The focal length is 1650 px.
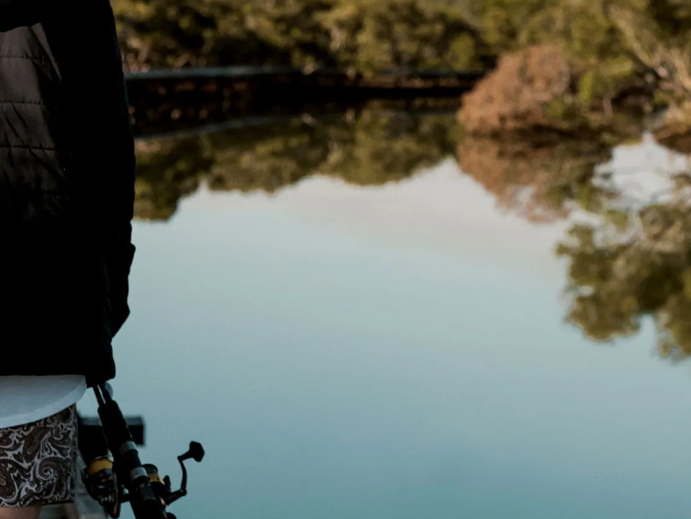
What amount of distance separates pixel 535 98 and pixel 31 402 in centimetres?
3965

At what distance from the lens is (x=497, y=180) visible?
3032cm

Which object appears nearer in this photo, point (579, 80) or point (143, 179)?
point (143, 179)

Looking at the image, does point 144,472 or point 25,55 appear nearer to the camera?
point 25,55

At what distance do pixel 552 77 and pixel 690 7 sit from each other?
23.9 ft

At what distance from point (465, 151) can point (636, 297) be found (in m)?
20.3

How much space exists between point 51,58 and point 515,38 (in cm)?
7499

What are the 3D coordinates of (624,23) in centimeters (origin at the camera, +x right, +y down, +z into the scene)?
(596, -505, 3482)

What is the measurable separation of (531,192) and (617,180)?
2694 millimetres

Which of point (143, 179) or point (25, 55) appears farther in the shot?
point (143, 179)

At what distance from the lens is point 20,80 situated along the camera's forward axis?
88.0 inches

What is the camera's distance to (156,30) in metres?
65.6

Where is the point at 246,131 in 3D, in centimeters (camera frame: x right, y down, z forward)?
(-275, -356, 4591)

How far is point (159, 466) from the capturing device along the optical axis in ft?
32.2

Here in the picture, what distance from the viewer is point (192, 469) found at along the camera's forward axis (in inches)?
395

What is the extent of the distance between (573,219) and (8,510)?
2224 cm

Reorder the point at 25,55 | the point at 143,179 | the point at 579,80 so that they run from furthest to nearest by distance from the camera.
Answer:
the point at 579,80, the point at 143,179, the point at 25,55

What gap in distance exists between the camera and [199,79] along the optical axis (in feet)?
193

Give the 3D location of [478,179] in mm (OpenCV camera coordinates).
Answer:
(2485, -1507, 30757)

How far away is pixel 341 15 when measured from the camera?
3091 inches

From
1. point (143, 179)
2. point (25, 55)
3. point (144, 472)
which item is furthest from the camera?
point (143, 179)

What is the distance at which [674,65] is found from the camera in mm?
35757

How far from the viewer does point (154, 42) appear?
216 feet
